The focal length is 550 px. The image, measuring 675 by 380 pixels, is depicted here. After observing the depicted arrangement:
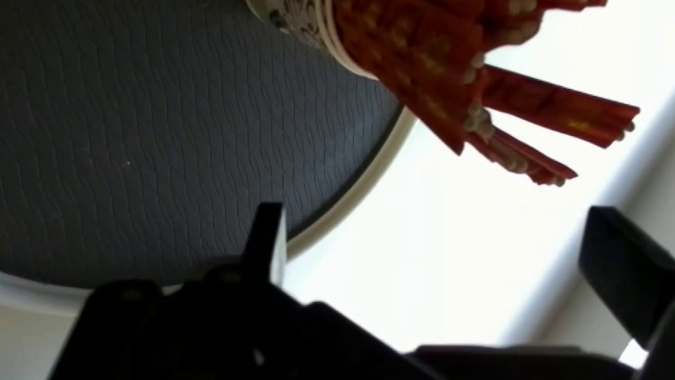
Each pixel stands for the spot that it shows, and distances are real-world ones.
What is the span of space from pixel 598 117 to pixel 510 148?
0.179 ft

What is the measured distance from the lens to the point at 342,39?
268 millimetres

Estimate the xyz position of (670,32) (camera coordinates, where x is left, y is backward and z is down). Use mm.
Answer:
(-455, -758, -217)

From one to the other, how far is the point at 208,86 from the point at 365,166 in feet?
0.544

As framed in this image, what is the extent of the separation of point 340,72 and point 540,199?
397mm

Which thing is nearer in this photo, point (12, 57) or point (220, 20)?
point (12, 57)

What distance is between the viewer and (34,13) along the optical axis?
29.1 centimetres

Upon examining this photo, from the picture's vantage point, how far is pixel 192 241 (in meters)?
0.402

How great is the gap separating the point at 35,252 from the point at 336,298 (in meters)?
0.281

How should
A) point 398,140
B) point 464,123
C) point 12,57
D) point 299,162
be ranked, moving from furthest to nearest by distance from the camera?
point 398,140, point 299,162, point 12,57, point 464,123

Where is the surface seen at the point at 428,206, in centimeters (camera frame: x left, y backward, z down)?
(-9.4, -57.4, 1.7)

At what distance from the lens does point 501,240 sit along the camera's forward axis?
690mm

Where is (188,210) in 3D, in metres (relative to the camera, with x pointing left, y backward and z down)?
(0.106, -0.391, 0.014)

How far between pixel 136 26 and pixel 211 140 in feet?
0.301

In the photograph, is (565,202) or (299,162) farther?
(565,202)

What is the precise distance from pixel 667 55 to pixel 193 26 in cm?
70.9

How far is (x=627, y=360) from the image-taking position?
0.797 m

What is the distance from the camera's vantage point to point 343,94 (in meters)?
0.438

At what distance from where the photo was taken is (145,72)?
13.32 inches

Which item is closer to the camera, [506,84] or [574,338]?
[506,84]

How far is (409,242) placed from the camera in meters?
0.577

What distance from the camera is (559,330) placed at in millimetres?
853

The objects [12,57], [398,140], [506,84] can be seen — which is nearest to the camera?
[506,84]
